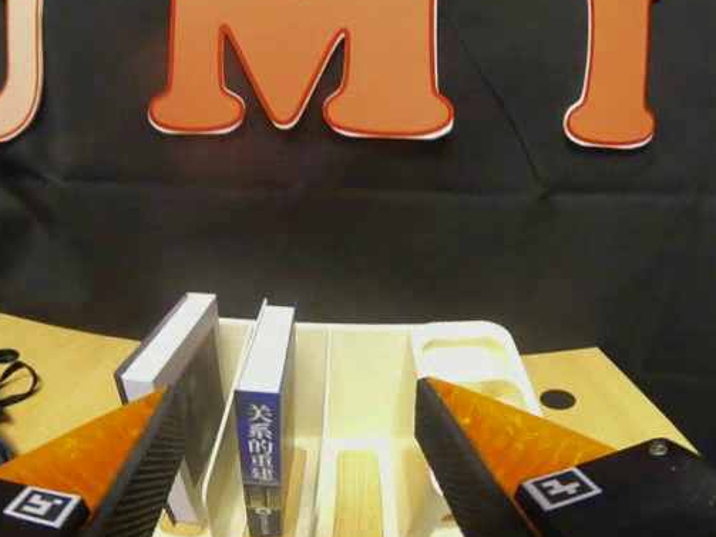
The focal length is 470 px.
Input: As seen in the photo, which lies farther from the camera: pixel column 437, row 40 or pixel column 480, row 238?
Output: pixel column 480, row 238
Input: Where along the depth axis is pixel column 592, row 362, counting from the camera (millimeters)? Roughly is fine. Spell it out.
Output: seven hundred forty-one millimetres
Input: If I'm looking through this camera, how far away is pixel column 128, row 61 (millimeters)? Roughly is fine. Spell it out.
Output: four hundred eighty millimetres
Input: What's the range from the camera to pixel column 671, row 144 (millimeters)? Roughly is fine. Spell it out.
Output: five hundred eighty millimetres
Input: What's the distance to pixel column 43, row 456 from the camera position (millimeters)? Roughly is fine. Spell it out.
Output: ninety-seven millimetres
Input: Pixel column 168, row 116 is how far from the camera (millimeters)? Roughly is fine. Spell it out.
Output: five hundred fifteen millimetres
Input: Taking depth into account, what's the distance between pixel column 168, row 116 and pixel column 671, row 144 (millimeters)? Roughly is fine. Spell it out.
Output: seven hundred fifty-five millimetres
